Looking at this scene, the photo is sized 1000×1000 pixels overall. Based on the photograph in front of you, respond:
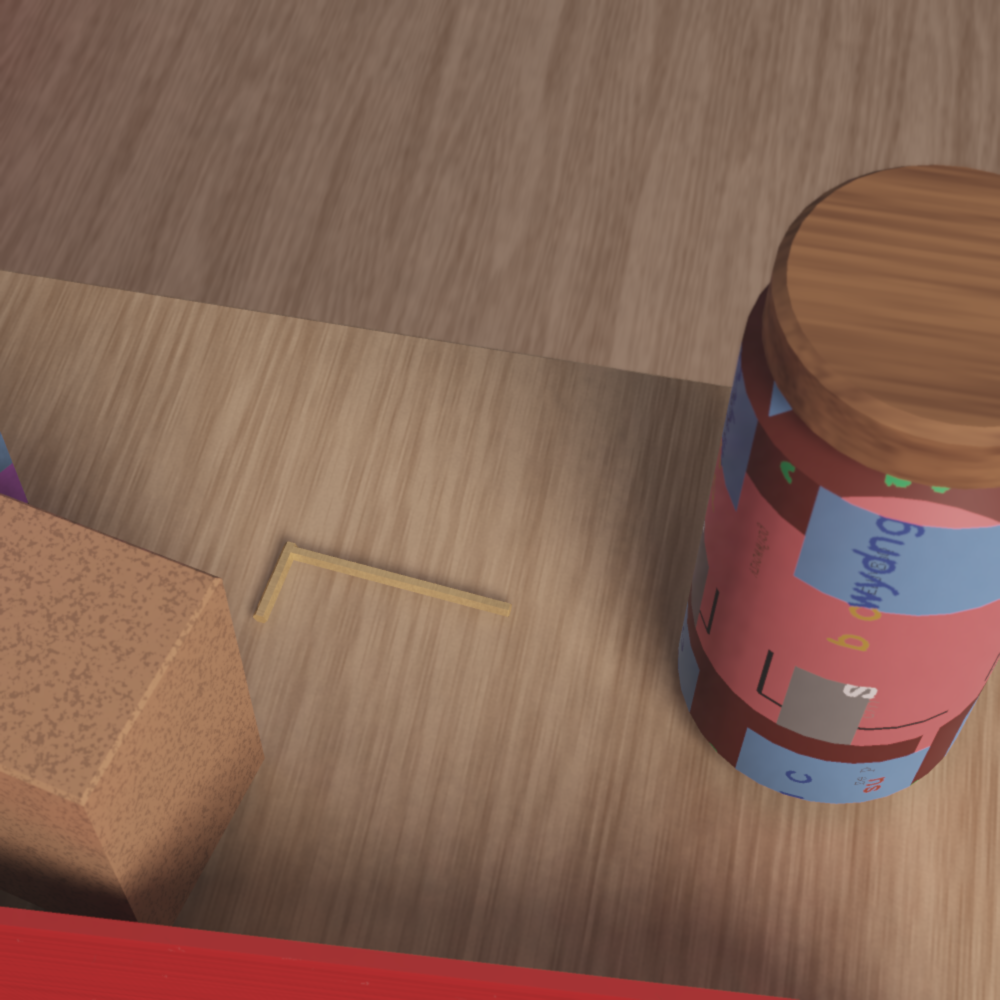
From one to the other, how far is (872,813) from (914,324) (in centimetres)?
13.2

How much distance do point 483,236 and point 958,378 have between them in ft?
4.534

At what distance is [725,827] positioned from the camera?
0.347 m

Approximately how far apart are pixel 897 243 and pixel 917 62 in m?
1.587

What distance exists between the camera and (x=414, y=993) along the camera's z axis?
291 millimetres

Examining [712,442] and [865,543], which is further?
[712,442]

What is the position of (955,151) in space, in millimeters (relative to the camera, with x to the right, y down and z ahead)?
(453, -346, 1680)

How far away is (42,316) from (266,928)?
17.0 centimetres

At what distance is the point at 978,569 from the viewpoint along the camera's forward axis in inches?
10.63

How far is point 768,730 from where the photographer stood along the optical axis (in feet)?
1.076

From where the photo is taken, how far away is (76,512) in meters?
0.389

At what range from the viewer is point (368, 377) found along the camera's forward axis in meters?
0.411

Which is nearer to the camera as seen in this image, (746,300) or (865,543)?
(865,543)

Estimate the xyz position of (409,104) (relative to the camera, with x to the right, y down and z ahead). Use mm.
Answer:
(-91, -399, 1707)

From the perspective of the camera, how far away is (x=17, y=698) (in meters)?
0.279

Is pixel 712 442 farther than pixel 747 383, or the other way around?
pixel 712 442

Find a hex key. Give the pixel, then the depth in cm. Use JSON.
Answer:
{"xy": [368, 574], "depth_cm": 37.7}

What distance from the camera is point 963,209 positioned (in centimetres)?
26.8
